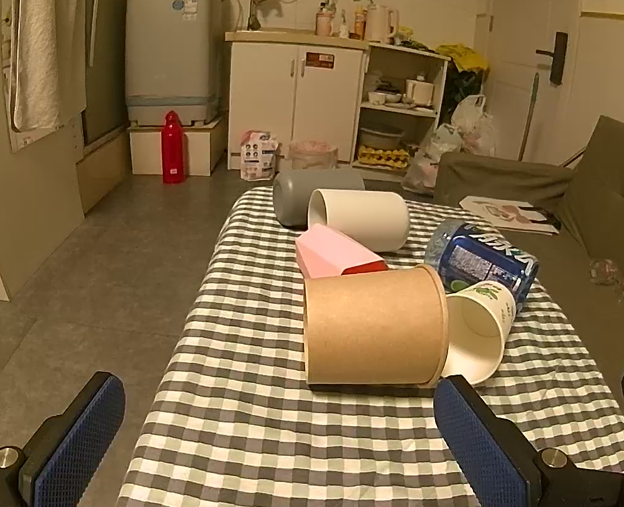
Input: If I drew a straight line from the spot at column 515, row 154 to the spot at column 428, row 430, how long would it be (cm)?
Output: approx 189 centimetres
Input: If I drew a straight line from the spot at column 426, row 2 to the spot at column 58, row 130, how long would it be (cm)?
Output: approx 218 centimetres
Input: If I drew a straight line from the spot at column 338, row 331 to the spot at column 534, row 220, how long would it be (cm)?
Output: approx 117 centimetres
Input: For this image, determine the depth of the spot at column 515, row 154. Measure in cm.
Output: Maybe 172 centimetres.
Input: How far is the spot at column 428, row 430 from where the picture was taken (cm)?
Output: 23 centimetres or so.
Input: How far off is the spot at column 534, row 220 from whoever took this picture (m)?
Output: Estimated at 1.12 metres.
